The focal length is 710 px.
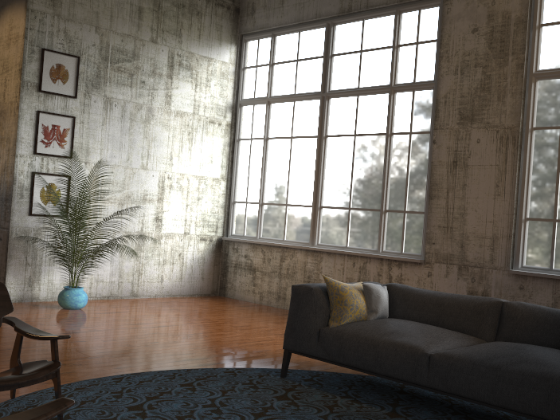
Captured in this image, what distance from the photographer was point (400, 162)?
9448 mm

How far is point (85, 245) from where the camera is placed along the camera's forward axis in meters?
8.92

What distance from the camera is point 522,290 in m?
8.12

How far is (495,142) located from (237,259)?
4.67 meters

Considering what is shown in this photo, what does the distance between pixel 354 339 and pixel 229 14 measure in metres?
7.47

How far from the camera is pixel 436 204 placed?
352 inches

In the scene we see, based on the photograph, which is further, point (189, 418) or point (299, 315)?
point (299, 315)

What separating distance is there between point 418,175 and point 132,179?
4.13 meters

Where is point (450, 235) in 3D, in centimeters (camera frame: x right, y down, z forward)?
(209, 31, 879)

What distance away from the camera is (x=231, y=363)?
6.53 m

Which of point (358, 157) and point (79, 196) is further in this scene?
point (358, 157)

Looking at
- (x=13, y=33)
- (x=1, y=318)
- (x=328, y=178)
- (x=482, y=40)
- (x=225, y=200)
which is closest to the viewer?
(x=1, y=318)

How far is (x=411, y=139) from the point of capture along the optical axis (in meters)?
9.34

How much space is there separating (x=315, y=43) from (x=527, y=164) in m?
3.86

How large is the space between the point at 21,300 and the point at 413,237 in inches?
205

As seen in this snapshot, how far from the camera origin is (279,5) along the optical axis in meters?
11.1

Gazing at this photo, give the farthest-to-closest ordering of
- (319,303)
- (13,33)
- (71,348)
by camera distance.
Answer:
(13,33) → (71,348) → (319,303)

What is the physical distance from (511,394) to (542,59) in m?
4.86

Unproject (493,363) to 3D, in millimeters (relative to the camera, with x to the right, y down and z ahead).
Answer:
(1423, 1027, 4782)

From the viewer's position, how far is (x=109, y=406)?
4778 millimetres

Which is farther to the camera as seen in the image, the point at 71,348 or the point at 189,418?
the point at 71,348

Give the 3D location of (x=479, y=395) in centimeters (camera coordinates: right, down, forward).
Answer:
(132, 123, 475)

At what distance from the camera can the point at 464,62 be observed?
8790mm
